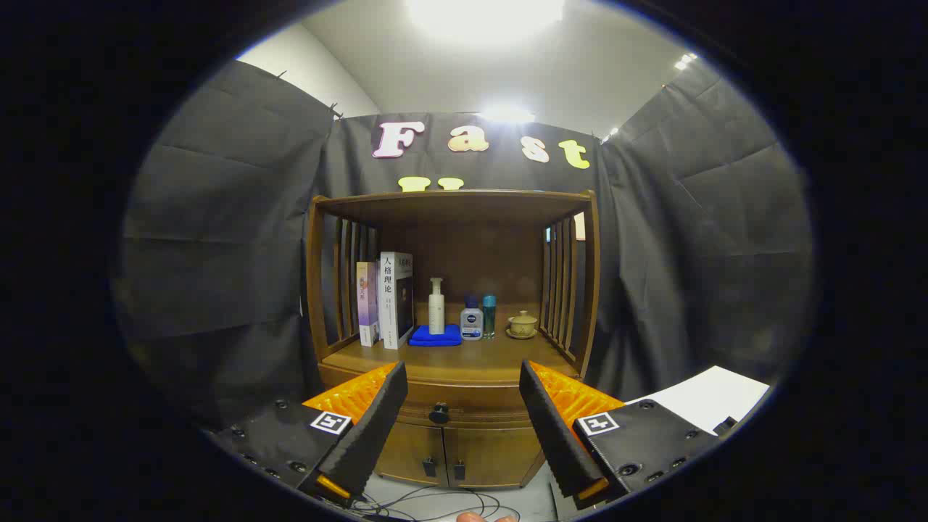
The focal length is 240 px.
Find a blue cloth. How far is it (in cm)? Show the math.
Position in the image: (449, 339)
Opposite edges: (411, 336), (459, 335)
Size in the image = √((459 − 411)² + (336 − 335)²) = 48 px
Physical size ≈ 12.2 cm
Depth = focal length × physical size ÷ size in the image = 240 × 12.2 ÷ 48 = 61.0 cm
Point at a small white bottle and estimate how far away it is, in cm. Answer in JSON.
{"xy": [436, 299], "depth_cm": 62.5}
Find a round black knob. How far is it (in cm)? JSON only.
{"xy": [439, 417], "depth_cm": 33.1}
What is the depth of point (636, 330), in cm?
86.1
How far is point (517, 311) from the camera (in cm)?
71.8
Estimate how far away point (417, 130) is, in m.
1.050
